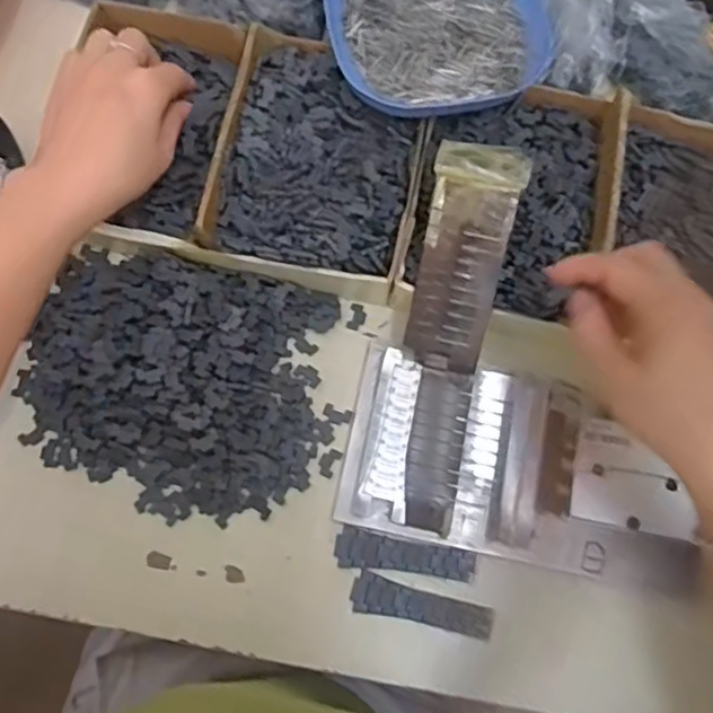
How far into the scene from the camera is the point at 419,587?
43.8 cm

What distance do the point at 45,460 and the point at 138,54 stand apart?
0.824 feet

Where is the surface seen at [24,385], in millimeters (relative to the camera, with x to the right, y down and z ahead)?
(-212, 18, 459)

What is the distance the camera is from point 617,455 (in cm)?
43.8

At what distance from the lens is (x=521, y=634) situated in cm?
42.4

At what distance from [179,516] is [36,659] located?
819mm

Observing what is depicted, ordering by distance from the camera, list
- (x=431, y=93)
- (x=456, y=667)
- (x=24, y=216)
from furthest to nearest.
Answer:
(x=431, y=93)
(x=456, y=667)
(x=24, y=216)

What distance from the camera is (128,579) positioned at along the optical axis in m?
0.43

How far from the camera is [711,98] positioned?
0.51 metres

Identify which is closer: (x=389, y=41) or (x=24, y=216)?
(x=24, y=216)

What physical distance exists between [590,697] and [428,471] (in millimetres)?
153

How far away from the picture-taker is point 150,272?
1.507ft

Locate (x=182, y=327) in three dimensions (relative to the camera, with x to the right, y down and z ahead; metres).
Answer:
(-0.108, -0.018, 0.445)

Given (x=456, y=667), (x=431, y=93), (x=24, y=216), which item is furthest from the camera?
(x=431, y=93)

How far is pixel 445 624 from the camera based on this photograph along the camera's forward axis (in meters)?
0.43

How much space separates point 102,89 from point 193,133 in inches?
3.96

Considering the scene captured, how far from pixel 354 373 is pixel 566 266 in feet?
0.54

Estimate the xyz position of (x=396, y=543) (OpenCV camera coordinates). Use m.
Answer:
(0.025, 0.115, 0.443)

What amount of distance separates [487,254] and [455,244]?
0.068 feet

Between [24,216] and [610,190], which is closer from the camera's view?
[24,216]

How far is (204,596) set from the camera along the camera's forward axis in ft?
1.42

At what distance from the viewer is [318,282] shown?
1.577ft

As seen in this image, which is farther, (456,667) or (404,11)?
(404,11)
